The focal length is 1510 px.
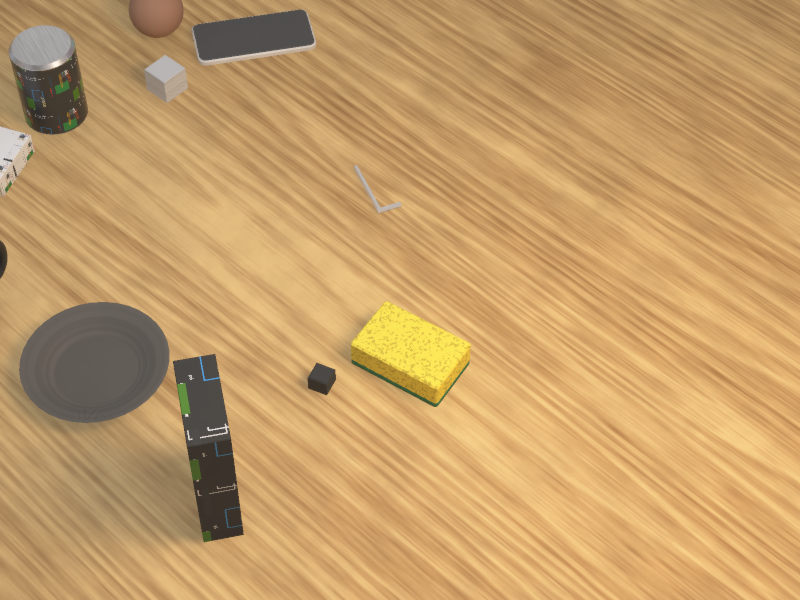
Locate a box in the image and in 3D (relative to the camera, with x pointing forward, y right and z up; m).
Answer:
(209, 447), at (1.314, -0.166, -0.128)

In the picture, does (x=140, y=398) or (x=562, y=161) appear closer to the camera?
(x=140, y=398)

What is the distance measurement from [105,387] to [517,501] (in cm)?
43.5

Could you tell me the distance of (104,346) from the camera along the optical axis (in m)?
1.574

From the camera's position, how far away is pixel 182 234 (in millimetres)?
1676

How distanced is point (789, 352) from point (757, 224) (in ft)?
0.585

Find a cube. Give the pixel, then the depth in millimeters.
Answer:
[321,379], 1532 millimeters

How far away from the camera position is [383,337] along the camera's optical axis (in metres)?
1.549

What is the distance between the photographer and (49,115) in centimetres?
173.6

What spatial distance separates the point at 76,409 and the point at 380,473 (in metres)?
0.313

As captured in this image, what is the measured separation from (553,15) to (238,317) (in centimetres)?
60.8

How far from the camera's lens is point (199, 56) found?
72.49 inches

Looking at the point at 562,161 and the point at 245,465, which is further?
the point at 562,161

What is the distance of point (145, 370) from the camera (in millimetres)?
1551

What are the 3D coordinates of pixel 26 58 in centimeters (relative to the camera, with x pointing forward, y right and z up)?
(168.7, -41.7, 27.0)

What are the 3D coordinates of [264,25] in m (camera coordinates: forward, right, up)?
(1.878, -0.168, 0.341)

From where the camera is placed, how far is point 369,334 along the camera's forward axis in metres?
1.551

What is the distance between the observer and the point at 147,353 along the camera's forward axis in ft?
5.126

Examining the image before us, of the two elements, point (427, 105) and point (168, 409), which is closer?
point (168, 409)
